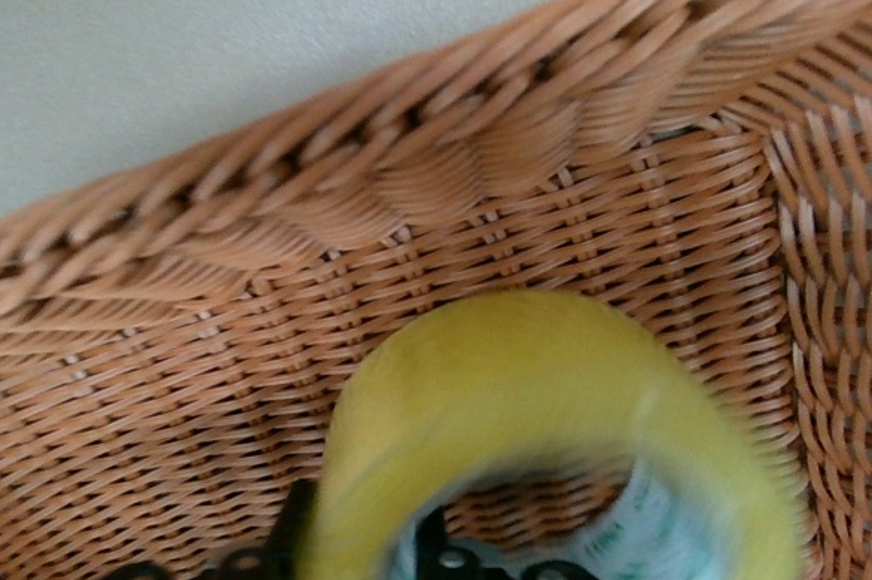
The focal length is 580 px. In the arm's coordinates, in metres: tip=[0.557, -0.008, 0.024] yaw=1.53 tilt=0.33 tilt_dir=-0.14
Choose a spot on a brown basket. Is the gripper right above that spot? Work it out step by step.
Brown basket: pixel (143, 342)
Spot straight below the gripper: (364, 515)
Gap right in the picture: about -0.066 m
Gap up in the picture: about 0.043 m
Picture right, in the arm's axes = (cos(yaw), sin(yaw)) = (cos(1.53), sin(1.53)) = (0.041, 0.999)
Picture up, in the arm's axes = (-sin(yaw), cos(yaw)) = (-0.999, 0.041)
Move = gap right * picture right + gap up * picture up = -0.066 * (0.041, 0.999) + 0.043 * (-0.999, 0.041) = (-0.046, -0.064) m
Goal = tip + move = (0.557, -0.008) + (-0.046, -0.064) = (0.511, -0.072) m
Distance to move = sqrt((-0.046)^2 + (-0.064)^2) = 0.079 m
Lined up (within 0.02 m)? 0.079 >= 0.02, so no
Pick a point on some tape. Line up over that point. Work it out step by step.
Tape: pixel (509, 384)
Spot straight below the gripper: (364, 515)
Gap right in the picture: about 0.036 m
Gap up in the picture: about 0.055 m
Picture right, in the arm's axes = (cos(yaw), sin(yaw)) = (cos(1.53), sin(1.53)) = (0.041, 0.999)
Picture up, in the arm's axes = (-sin(yaw), cos(yaw)) = (-0.999, 0.041)
Move = gap right * picture right + gap up * picture up = 0.036 * (0.041, 0.999) + 0.055 * (-0.999, 0.041) = (-0.053, 0.038) m
Goal = tip + move = (0.557, -0.008) + (-0.053, 0.038) = (0.504, 0.030) m
Distance to move = sqrt((-0.053)^2 + 0.038^2) = 0.065 m
Lined up before moving (within 0.02 m)? 0.065 >= 0.02, so no
